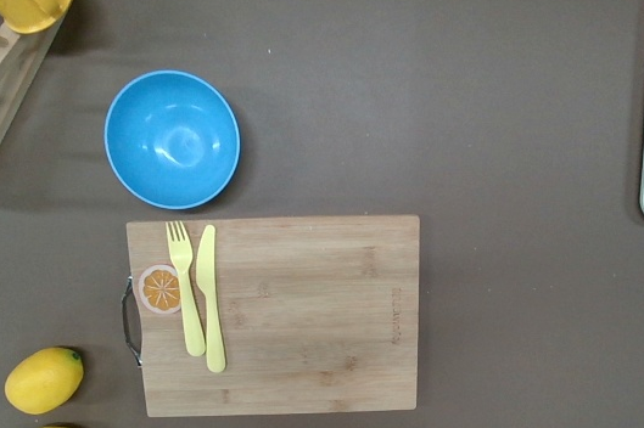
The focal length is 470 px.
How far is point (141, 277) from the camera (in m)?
0.539
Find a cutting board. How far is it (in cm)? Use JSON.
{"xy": [302, 334], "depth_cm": 56.1}
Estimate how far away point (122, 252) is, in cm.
54.5
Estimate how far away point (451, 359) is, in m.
0.584
